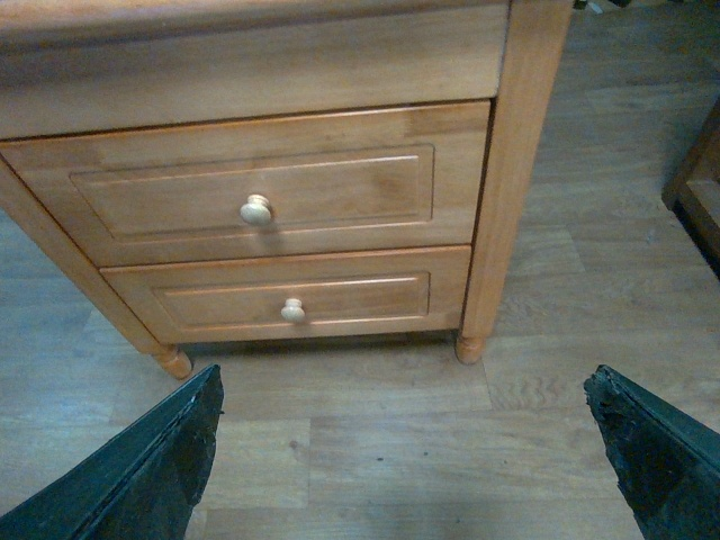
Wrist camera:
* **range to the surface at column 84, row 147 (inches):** 13.2
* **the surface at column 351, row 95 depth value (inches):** 11.9
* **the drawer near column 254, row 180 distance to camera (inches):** 14.1
